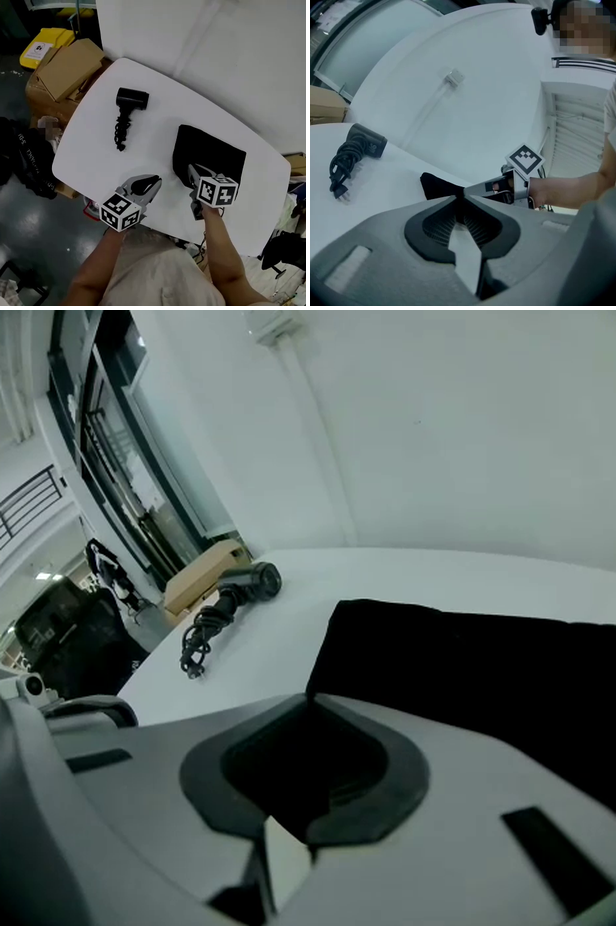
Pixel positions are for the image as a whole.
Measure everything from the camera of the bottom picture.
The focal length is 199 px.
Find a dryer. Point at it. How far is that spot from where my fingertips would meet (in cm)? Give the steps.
Where the fingertips would meet: pixel (298, 690), depth ≈ 10.7 cm
Dryer: pixel (241, 588), depth ≈ 35.5 cm
Ahead = object depth - fingertip depth = 35.5 - 10.7 = 24.8 cm
Right of the fingertips ≈ -11.9 cm
Down from the fingertips ≈ -7.0 cm
Straight-line distance = sqrt(ahead^2 + right^2 + down^2) = sqrt(24.8^2 + (-11.9)^2 + (-7.0)^2) = 28.4 cm
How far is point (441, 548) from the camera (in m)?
0.360
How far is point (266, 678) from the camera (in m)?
0.245
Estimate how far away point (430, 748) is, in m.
0.055
